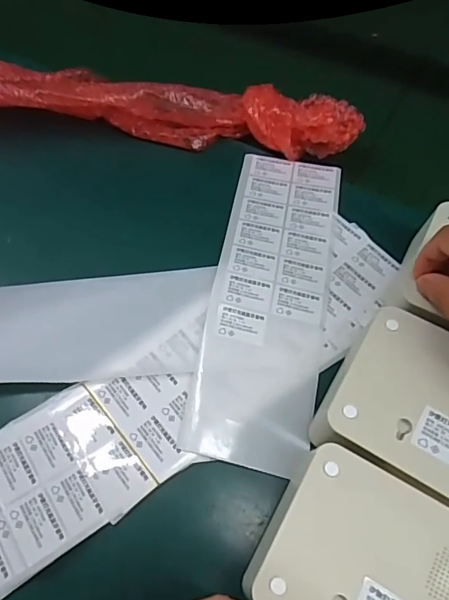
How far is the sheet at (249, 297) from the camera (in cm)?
39.0
